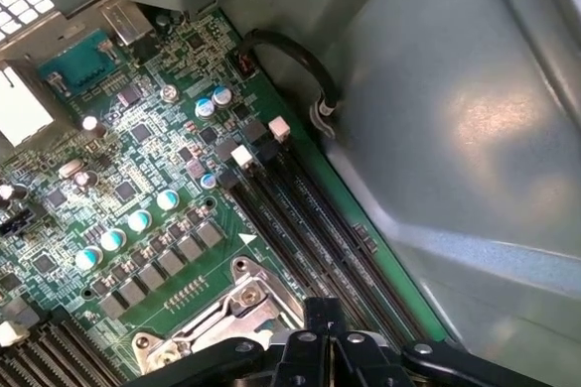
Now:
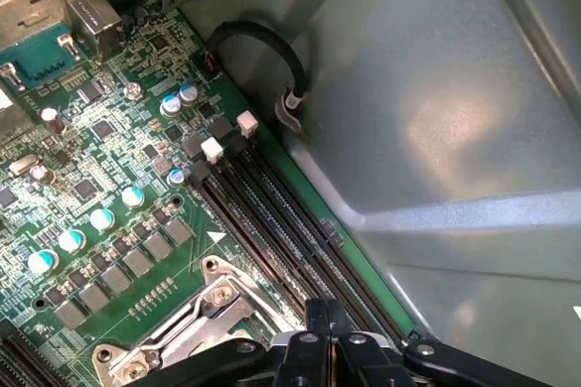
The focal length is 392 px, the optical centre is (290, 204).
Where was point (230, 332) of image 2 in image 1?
[256, 331]
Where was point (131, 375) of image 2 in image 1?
[165, 362]
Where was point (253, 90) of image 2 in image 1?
[290, 87]
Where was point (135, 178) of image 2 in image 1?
[171, 180]
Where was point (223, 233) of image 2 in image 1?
[254, 235]
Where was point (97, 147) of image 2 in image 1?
[136, 150]
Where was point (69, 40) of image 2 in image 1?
[108, 45]
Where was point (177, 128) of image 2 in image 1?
[211, 130]
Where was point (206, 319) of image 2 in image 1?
[233, 317]
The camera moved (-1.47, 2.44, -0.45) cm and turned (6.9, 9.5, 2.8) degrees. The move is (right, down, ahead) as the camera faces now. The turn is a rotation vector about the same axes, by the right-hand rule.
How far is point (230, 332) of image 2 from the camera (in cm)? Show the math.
Same point in image 1: (256, 331)
Lens distortion: small
Without the rotation = (256, 331) rotated by (-6.9, -9.5, -2.8) degrees = (194, 393)
Disparity in y = 393 - 332 = 61 px
Pixels from centre = 393 - 204 = 189 px
Depth = (focal length * move down - pixels from centre * move ahead) / disparity = (392 * 2.44 - 189 * (-0.45)) / 61 = (956.48 - (-85.05)) / 61 = 1041.53 / 61 = 17.1 cm
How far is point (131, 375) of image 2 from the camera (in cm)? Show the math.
Same point in image 1: (165, 362)
Lens distortion: small
Without the rotation = (165, 362) rotated by (-6.9, -9.5, -2.8) degrees = (88, 443)
Disparity in y = 443 - 375 = 68 px
Pixels from centre = 443 - 204 = 239 px
Depth = (focal length * move down - pixels from centre * move ahead) / disparity = (392 * 2.44 - 239 * (-0.45)) / 68 = (956.48 - (-107.55)) / 68 = 1064.03 / 68 = 15.6 cm
